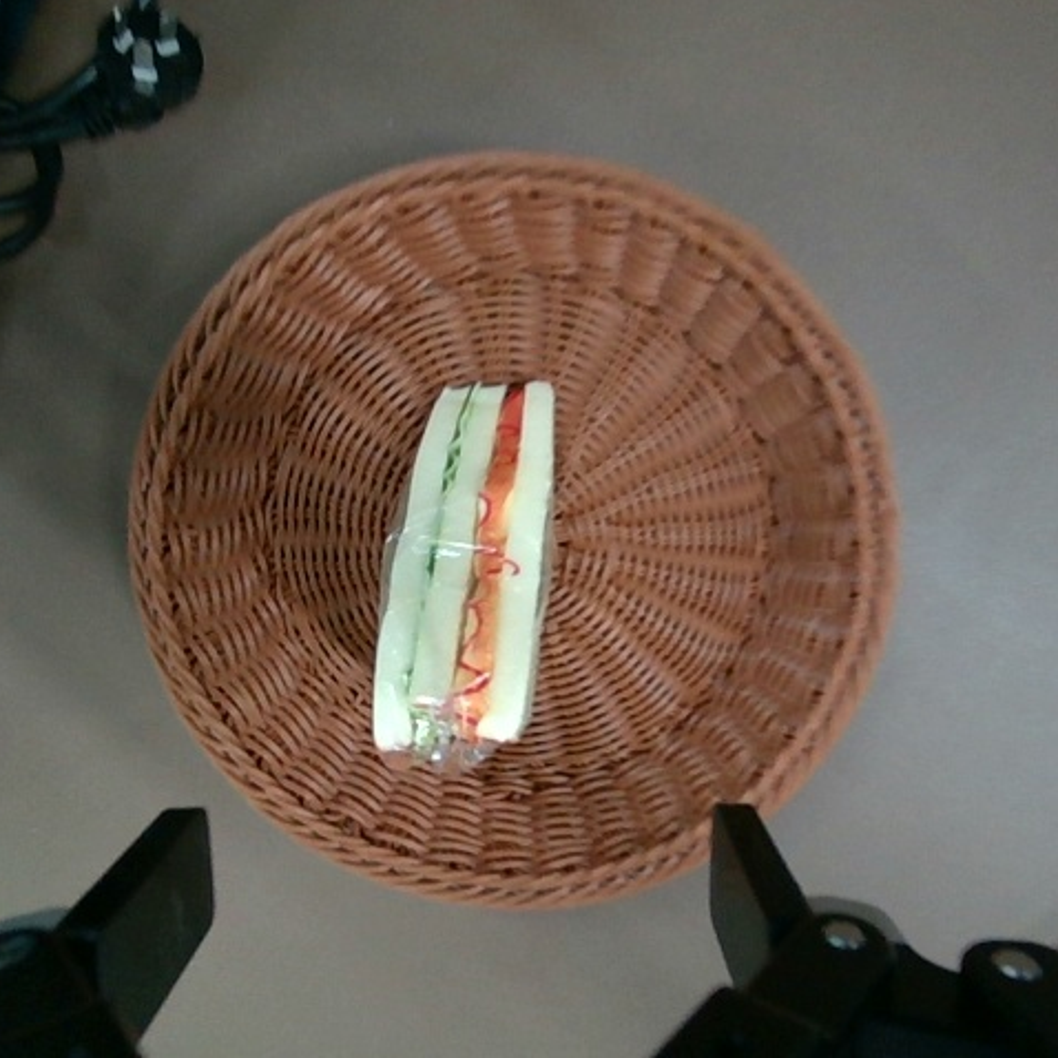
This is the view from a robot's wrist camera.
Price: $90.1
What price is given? $90.1
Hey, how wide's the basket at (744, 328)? 29.1 centimeters
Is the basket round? Yes, the basket is round.
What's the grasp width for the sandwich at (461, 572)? 5.7 centimeters
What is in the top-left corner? A black power plug and cable
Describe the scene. A round brown woven basket sits on a plain grayish surface with a clear-wrapped sandwich inside it. Black gripper fingers reach in from the bottom corners. A black power plug and cable lie at the upper left.
